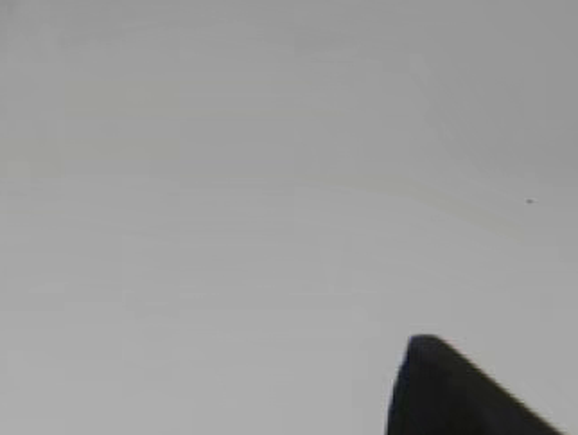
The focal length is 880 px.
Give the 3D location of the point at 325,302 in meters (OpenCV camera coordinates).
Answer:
(0.016, 0.037, 0.384)

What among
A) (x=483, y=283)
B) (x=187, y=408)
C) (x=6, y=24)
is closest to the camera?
(x=187, y=408)

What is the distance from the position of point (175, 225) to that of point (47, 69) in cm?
12.3

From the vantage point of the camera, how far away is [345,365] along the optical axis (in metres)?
0.367

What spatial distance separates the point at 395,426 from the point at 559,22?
16.69 inches

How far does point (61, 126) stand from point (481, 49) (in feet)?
0.738

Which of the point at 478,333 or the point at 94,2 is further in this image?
the point at 94,2

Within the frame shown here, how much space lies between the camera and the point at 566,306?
0.393 m

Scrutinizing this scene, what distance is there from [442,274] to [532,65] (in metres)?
0.145

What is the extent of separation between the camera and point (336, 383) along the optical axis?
1.185 ft

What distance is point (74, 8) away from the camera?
48.4cm

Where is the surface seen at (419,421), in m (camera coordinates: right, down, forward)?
(0.016, 0.025, 0.112)

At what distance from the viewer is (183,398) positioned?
13.83 inches

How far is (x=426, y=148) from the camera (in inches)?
17.36

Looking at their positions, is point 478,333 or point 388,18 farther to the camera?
point 388,18

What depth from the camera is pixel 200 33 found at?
47.8 centimetres

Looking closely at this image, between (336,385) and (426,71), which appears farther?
(426,71)

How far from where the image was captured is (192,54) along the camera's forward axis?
0.469m

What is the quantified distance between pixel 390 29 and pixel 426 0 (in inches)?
1.27

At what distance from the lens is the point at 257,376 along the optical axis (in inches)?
14.18

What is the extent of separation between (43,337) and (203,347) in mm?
68

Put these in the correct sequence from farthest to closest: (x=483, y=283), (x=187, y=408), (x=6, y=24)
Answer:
(x=6, y=24), (x=483, y=283), (x=187, y=408)

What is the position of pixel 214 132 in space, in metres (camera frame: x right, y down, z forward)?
(-0.037, -0.042, 0.437)
